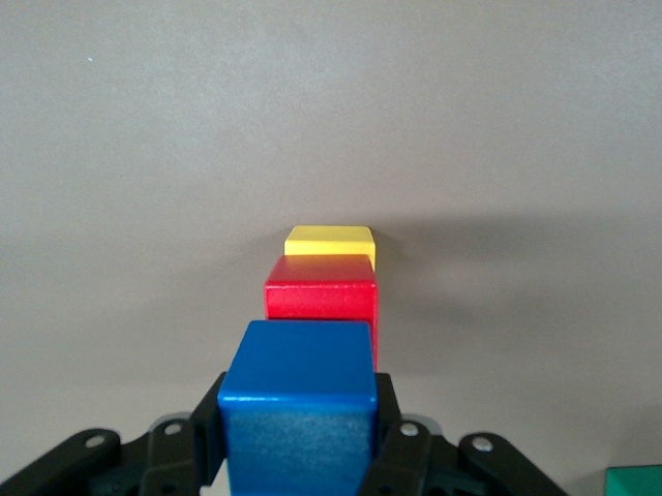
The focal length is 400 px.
the spot at 155,205 camera range ... 26 centimeters
distance camera to the blue block at 299,408 ... 12 centimeters
the red block at 319,295 distance from viewpoint ... 17 centimeters
